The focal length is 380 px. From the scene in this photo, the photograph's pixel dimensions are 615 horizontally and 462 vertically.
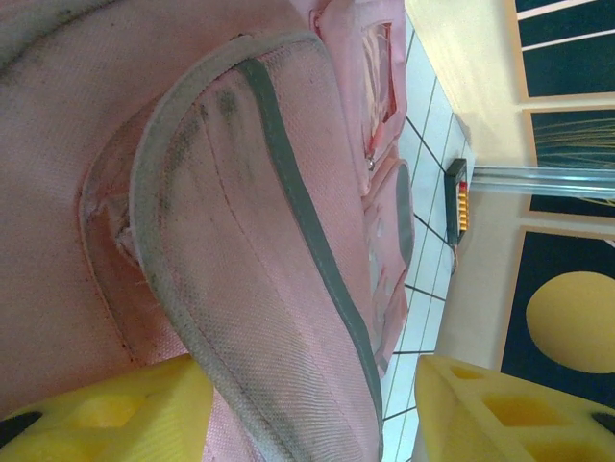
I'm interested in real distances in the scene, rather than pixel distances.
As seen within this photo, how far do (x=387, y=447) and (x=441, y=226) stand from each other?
369mm

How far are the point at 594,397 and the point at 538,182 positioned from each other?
39.8 centimetres

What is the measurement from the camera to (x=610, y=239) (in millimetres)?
685

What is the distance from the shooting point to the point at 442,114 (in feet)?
1.913

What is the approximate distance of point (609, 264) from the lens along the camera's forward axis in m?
0.678

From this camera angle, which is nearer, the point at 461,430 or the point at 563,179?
the point at 461,430

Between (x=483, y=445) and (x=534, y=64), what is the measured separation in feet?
1.763

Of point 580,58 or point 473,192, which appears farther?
point 473,192

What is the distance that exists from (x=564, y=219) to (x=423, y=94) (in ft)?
1.436

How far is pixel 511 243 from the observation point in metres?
0.767

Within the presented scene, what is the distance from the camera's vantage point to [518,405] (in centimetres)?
7.3

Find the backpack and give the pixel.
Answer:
(240, 192)

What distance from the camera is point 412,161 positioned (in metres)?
0.517

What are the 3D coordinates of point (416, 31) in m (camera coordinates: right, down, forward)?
(0.136, -0.247, 0.462)

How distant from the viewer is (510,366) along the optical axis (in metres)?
0.716

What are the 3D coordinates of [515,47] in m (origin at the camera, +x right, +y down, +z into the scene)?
(0.249, -0.220, 0.447)

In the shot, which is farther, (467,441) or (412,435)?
(412,435)

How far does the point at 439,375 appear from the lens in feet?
0.258
